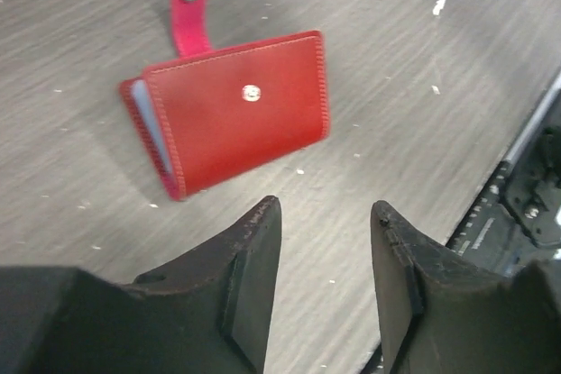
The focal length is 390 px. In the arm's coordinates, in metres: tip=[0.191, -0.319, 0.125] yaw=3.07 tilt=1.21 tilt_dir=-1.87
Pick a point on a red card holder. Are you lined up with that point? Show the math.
Red card holder: pixel (236, 98)
Going straight down, the gripper lands at: (238, 230)
Error right in the picture ≈ -0.016 m
Error up in the picture ≈ 0.070 m
Picture right, in the arm's axes = (cos(yaw), sin(yaw)) = (cos(3.07), sin(3.07)) = (-0.997, 0.072)
Picture up, in the arm's axes = (-sin(yaw), cos(yaw)) = (-0.072, -0.997)
Move = error right × picture right + error up × picture up = -0.016 × (-0.997, 0.072) + 0.070 × (-0.072, -0.997) = (0.011, -0.071) m
Goal = tip + move = (0.191, -0.319) + (0.011, -0.071) = (0.202, -0.390) m
Distance to move = √(0.011² + (-0.071)²) = 0.072 m
Lined up (within 0.02 m)? 0.072 ≥ 0.02, so no
